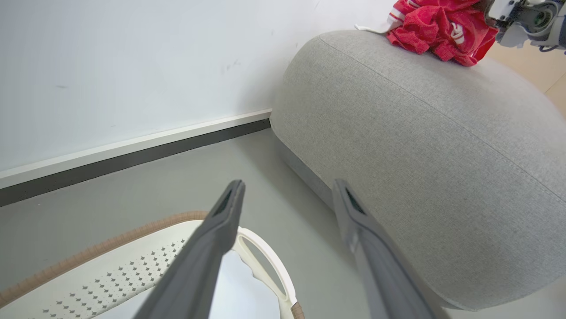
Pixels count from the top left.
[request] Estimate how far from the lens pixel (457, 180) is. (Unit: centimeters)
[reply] Approximately 28.4 cm
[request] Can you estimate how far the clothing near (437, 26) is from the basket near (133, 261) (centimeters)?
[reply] Approximately 57.6 cm
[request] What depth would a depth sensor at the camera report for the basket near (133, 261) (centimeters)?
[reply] Approximately 26.0 cm
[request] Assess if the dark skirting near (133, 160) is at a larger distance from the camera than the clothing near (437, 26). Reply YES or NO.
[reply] YES
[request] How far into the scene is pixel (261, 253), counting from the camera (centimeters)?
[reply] Approximately 27.9 cm
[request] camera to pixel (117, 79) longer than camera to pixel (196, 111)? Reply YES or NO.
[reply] NO
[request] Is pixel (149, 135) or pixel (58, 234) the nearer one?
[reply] Pixel (58, 234)
